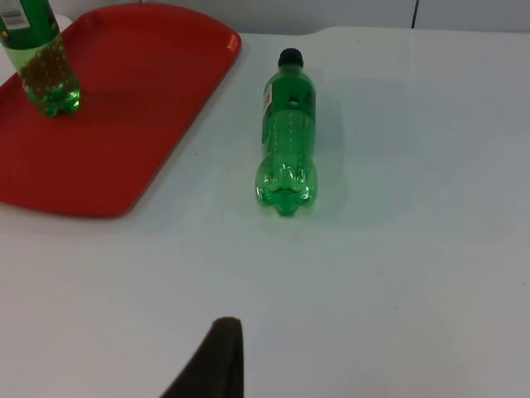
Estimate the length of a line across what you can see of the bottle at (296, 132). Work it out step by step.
True size: about 5.5 cm
Endpoints: (262, 132), (315, 132)
Size in pixels = 315 - 262 = 53 px
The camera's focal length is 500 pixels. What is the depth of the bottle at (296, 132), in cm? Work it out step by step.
Depth = focal length * true size / size in pixels = 500 * 5.5 / 53 = 51.9 cm
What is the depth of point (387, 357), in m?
0.405
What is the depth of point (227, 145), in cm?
57.9
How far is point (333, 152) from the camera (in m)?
0.563
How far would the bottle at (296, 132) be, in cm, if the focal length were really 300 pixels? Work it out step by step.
Depth = focal length * true size / size in pixels = 300 * 5.5 / 53 = 31.1 cm
